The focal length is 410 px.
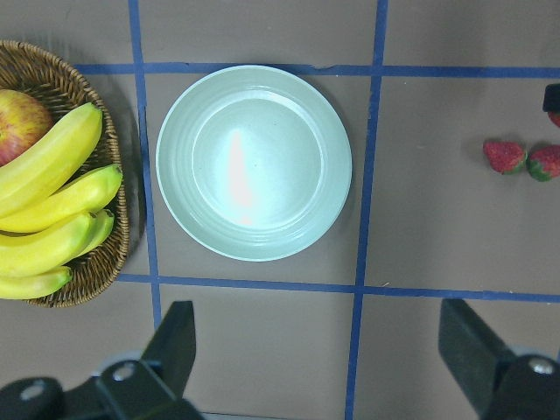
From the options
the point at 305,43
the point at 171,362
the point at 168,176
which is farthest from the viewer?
the point at 168,176

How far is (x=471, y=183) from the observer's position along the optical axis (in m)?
0.422

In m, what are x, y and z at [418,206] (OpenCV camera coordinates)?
(0.139, -0.002, 0.433)

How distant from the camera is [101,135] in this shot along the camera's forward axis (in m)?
0.394

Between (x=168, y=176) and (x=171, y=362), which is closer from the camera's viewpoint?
(x=171, y=362)

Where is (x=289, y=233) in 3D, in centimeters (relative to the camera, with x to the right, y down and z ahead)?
(0.2, 2.6, 43.7)

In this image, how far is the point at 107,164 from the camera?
16.70 inches

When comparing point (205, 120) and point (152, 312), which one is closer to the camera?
point (205, 120)

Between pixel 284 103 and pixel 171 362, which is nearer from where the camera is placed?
pixel 171 362

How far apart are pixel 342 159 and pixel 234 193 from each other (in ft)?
0.394

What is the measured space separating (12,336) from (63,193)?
0.260 m

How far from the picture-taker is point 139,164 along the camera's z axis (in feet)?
1.454

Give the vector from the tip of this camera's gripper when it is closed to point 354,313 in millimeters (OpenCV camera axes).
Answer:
(67, 83, 315)

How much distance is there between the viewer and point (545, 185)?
1.372ft

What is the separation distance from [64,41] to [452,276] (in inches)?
18.81

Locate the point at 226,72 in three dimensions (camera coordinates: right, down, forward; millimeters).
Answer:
(-58, -129, 387)

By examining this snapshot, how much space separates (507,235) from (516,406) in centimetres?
40.5

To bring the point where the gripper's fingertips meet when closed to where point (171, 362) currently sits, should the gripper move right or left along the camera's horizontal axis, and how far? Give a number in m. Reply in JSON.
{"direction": "left", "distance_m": 0.044}

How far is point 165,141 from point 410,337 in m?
0.351

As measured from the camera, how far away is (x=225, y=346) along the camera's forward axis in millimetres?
499

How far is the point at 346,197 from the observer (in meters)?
0.435

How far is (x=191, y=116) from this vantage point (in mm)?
409

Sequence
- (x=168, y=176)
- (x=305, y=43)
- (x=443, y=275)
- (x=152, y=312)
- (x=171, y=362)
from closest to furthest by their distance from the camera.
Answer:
(x=171, y=362) → (x=305, y=43) → (x=168, y=176) → (x=443, y=275) → (x=152, y=312)

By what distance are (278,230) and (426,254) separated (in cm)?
16.4

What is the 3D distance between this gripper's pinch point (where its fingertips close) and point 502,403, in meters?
0.086

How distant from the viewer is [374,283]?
46.2cm

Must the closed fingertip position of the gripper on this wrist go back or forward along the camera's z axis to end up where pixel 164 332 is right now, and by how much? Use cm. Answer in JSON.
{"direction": "back", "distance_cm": 3.9}
